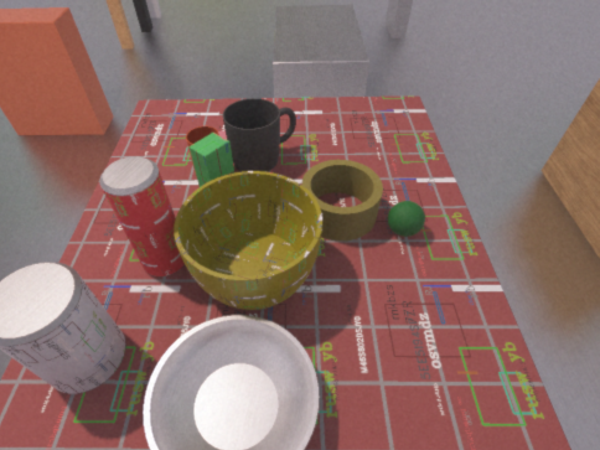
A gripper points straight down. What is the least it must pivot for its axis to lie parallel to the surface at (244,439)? 90°
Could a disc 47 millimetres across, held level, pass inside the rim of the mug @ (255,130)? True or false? true
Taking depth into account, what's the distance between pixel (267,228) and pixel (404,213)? 162 millimetres
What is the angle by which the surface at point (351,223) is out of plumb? 0°
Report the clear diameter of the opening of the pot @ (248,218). 137 millimetres
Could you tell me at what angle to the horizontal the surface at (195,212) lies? 87°
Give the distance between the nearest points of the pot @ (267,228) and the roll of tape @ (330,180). 17 millimetres
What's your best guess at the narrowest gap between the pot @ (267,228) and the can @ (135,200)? 9 millimetres
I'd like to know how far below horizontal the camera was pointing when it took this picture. 48°
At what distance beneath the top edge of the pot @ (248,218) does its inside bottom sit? 80 millimetres
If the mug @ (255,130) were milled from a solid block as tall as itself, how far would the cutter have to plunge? 71 millimetres
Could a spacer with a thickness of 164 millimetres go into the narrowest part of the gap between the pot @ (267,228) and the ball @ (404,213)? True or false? false
